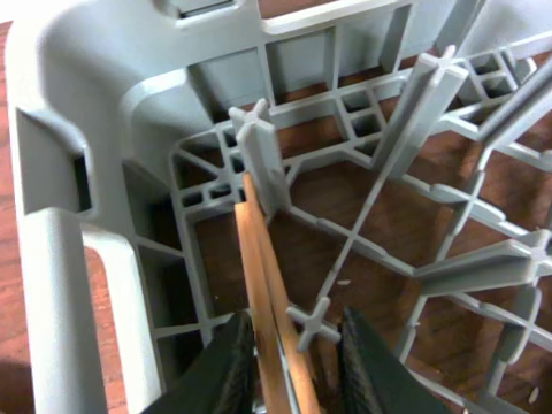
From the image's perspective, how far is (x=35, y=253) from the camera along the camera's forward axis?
0.086 m

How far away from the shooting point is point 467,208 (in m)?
0.152

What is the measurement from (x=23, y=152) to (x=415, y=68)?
104 mm

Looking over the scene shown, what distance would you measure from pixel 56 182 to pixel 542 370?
197 mm

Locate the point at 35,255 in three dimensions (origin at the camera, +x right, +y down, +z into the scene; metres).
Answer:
(-0.055, 0.011, 0.086)

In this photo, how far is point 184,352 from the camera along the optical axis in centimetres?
14.3

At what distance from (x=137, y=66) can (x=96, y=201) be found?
0.180 ft

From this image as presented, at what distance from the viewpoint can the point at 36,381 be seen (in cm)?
7.8

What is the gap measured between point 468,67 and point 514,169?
55mm

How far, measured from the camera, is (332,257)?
0.579 feet

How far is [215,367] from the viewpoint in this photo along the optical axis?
69mm

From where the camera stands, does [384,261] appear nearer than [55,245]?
No

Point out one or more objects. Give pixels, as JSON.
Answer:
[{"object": "chopsticks", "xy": [262, 265]}]

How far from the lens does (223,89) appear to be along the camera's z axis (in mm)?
166

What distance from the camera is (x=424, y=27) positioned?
0.165 metres

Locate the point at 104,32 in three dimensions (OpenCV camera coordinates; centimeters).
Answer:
(-5.3, -5.4, 11.7)

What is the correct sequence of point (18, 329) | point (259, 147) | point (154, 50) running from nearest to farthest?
point (259, 147) < point (154, 50) < point (18, 329)

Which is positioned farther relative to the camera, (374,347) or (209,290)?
(209,290)
